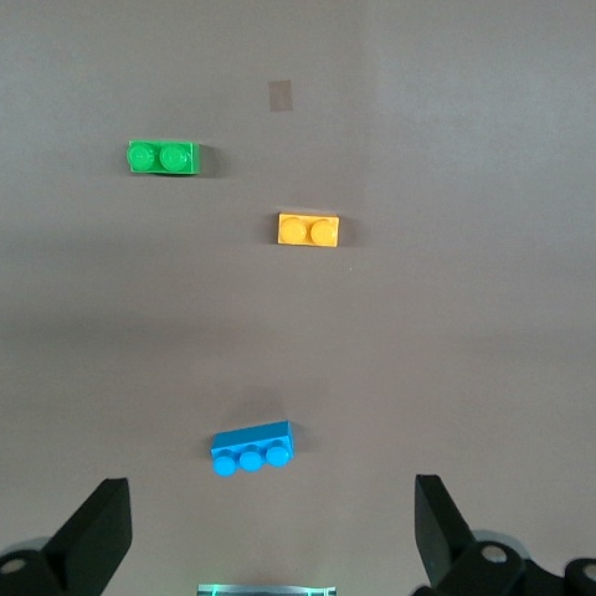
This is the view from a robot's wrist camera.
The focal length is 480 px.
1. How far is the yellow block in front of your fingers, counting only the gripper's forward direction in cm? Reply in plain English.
Only counting the approach direction, the yellow block is forward of the fingertip plane by 35.1 cm.
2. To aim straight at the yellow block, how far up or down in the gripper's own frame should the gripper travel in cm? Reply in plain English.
In the end effector's frame, the yellow block's up/down displacement from the approach line is 10.8 cm up.
